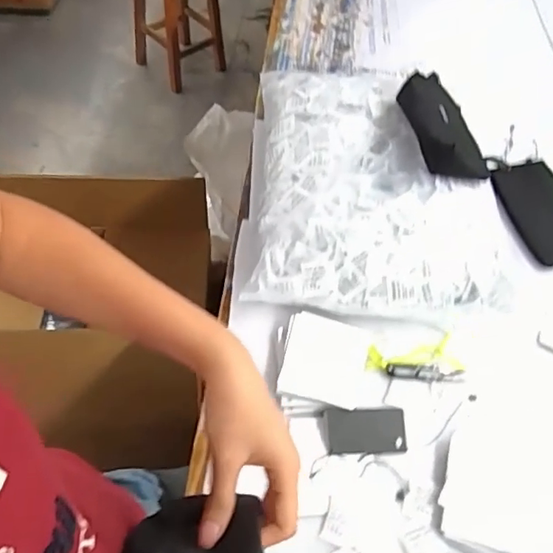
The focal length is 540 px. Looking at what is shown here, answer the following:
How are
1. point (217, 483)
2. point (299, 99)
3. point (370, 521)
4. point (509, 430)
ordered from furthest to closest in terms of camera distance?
point (299, 99) → point (509, 430) → point (370, 521) → point (217, 483)

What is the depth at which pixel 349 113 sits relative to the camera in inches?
30.90

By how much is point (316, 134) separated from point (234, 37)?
1.859 meters

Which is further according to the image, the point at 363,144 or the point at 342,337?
the point at 363,144

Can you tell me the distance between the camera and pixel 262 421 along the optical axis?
1.202 ft

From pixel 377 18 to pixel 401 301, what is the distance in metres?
0.781

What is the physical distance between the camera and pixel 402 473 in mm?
602

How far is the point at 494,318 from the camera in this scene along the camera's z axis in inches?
26.94

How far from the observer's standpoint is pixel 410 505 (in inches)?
22.68

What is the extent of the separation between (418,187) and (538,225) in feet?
0.669

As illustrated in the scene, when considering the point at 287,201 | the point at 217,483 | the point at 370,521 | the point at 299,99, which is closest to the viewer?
the point at 217,483

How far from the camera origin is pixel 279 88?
0.864 metres

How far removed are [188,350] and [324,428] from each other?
0.971ft

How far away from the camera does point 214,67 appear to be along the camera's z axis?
2.256 meters

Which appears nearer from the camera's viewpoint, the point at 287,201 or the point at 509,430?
the point at 509,430

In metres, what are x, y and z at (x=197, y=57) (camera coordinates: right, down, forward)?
(-0.331, -0.922, 2.210)

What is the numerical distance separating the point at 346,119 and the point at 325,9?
1.711 feet

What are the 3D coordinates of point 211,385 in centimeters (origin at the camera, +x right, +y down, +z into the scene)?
(-4.4, 7.4, 36.8)

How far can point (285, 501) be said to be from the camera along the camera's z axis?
36.1 centimetres

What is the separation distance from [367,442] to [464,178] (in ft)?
1.228

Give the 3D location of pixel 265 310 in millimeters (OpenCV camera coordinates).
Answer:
(-14, 43, 690)

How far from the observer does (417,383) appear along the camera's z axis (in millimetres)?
660

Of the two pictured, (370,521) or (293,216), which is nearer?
(370,521)
